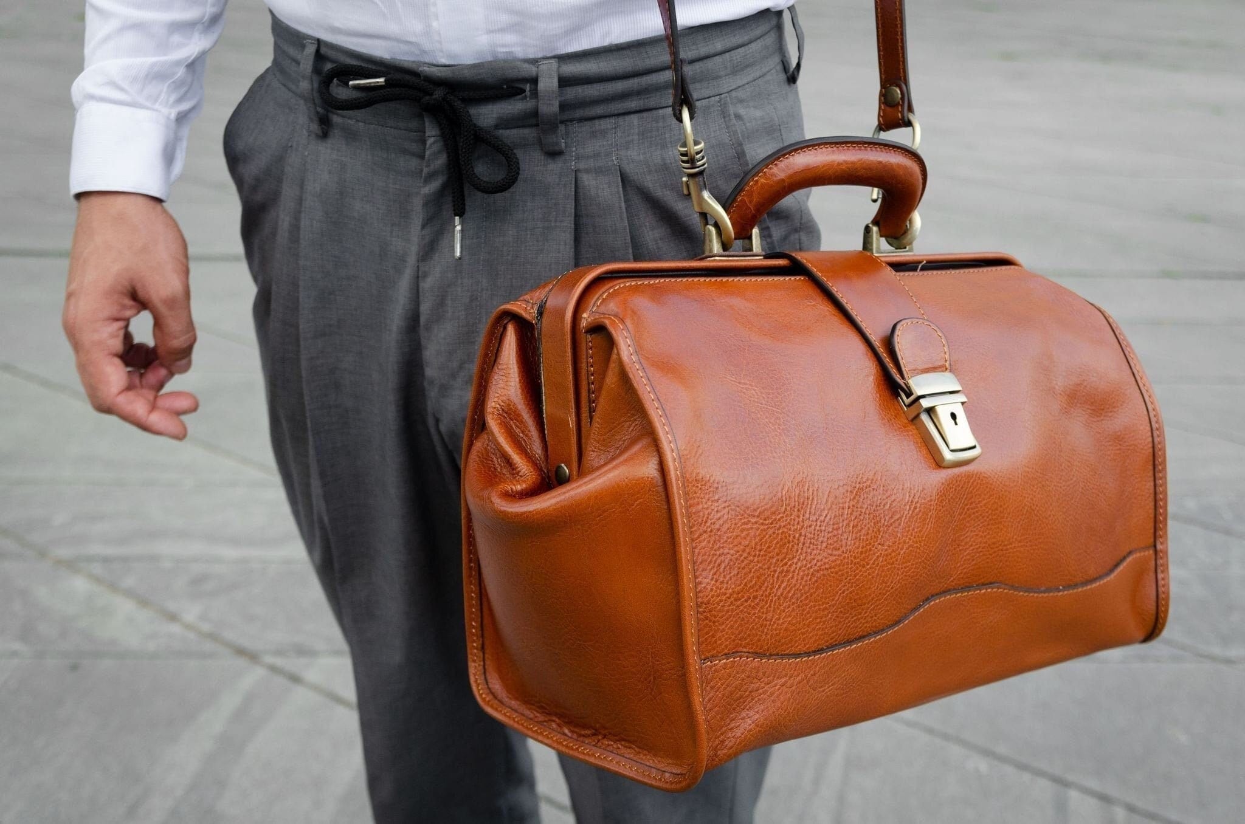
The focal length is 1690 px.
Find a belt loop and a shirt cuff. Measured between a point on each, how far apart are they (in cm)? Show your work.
Belt loop: pixel (310, 89), depth ≈ 101.9 cm
Shirt cuff: pixel (123, 151), depth ≈ 107.9 cm
Offset in the image plane ≈ 13.3 cm
Depth offset = 107.9 - 101.9 = 6.0 cm
Distance = sqrt(offset in the image plane^2 + depth offset^2) = sqrt(13.3^2 + 6.0^2) = 14.6 cm
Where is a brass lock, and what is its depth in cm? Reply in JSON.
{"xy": [941, 417], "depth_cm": 89.1}
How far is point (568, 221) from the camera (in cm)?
99.2
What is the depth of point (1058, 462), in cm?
93.7
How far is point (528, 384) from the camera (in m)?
0.92
